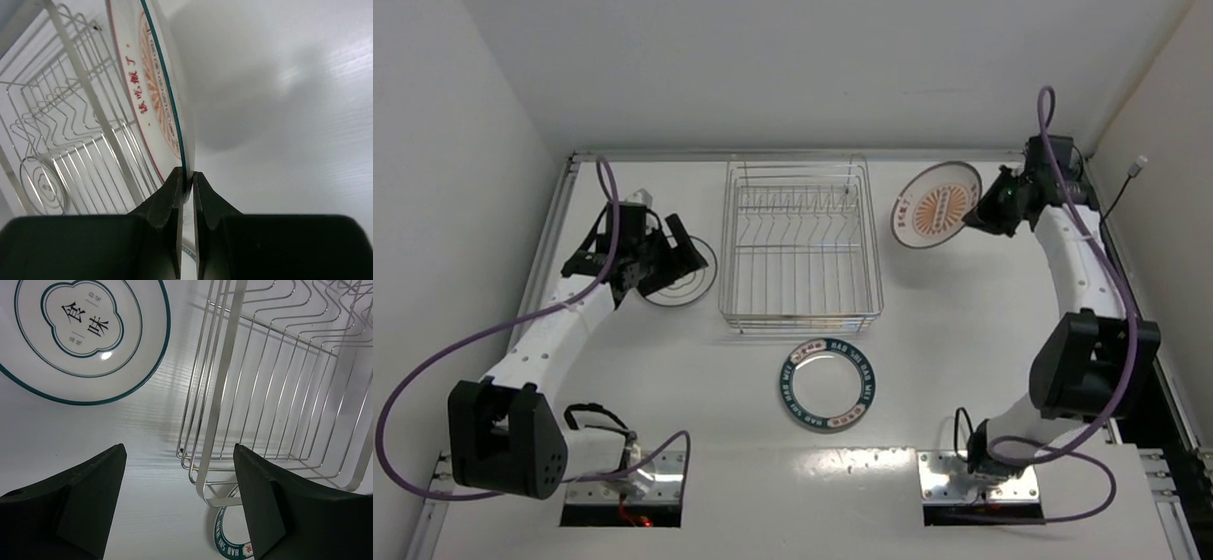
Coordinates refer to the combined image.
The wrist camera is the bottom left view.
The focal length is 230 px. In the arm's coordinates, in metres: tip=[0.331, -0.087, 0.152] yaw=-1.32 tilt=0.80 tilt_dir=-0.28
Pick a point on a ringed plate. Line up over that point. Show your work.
Ringed plate: pixel (87, 333)
Where the gripper would land: (127, 414)
Gap right in the image ≈ -0.037 m
Gap up in the image ≈ 0.091 m
Image right, in the arm's axes = (cos(yaw), sin(yaw)) = (cos(-1.32), sin(-1.32)) = (0.248, -0.969)
Image up, in the arm's axes = (-sin(yaw), cos(yaw)) = (0.969, 0.248)
Move = gap right × image right + gap up × image up = -0.037 × (0.248, -0.969) + 0.091 × (0.969, 0.248) = (0.079, 0.058) m
New position = tip + move = (0.331, -0.087) + (0.079, 0.058) = (0.410, -0.029) m
Distance to move = √(0.079² + 0.058²) = 0.098 m
Lined up already (within 0.02 m)? 0.098 ≥ 0.02, so no
